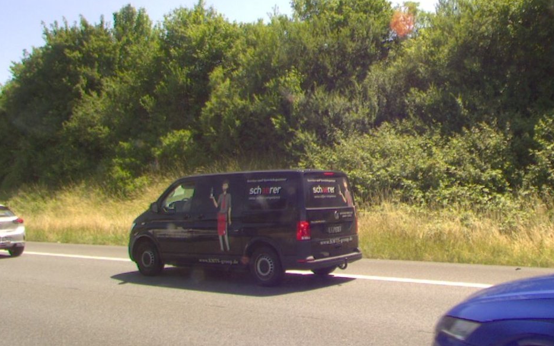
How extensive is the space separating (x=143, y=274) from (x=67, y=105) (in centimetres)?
2804

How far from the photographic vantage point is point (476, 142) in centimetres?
1895

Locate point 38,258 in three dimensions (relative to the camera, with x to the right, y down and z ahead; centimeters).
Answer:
(-606, 214, 1580)

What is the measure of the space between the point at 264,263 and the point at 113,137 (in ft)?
87.5

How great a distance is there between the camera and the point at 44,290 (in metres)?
10.2

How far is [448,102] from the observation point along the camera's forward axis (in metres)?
22.1

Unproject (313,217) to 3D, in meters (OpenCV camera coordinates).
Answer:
(0.62, 0.70, 9.58)

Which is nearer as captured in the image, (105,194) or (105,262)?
(105,262)

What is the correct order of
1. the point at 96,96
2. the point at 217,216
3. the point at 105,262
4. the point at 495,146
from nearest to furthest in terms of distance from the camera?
the point at 217,216 < the point at 105,262 < the point at 495,146 < the point at 96,96

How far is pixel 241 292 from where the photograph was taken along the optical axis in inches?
367

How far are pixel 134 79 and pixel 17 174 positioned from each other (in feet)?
29.2

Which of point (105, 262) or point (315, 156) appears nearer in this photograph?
point (105, 262)

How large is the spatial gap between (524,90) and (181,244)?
1628 centimetres

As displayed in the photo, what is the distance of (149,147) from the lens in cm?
3176

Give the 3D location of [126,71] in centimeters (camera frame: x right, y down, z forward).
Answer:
(-929, -612, 3839)

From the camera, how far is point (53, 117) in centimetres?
3657

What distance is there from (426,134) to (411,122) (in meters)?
1.80

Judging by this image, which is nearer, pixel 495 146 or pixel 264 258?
pixel 264 258

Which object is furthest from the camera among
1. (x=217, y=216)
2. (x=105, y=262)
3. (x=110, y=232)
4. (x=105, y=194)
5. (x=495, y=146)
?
(x=105, y=194)

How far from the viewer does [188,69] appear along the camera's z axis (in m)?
33.5

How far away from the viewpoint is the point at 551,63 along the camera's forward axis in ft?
68.8

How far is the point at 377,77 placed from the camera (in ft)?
86.8

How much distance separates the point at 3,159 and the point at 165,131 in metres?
13.9
